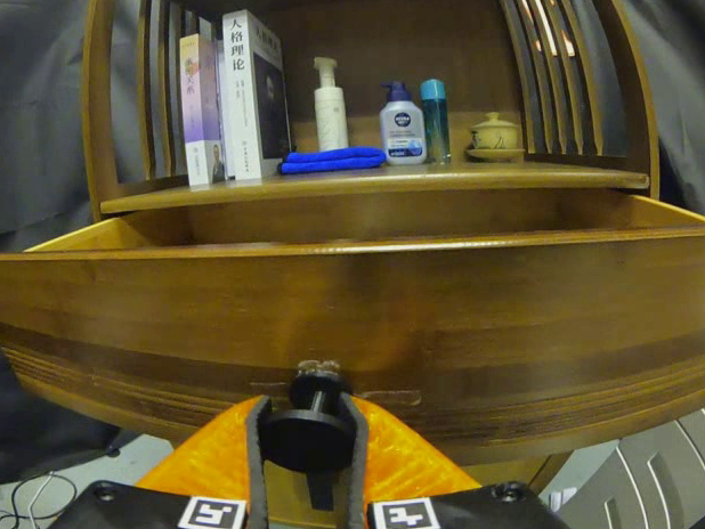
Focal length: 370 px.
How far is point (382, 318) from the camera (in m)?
0.152
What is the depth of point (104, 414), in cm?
19.9
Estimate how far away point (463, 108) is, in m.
0.547
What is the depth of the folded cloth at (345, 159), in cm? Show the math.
Physical size ≈ 13.7 cm
Endpoints: (280, 164), (386, 156)
Apparent size = √((386 - 280)² + (164 - 156)²) = 106 px
Depth = focal length · physical size / apparent size = 370 · 13.7 / 106 = 47.8 cm
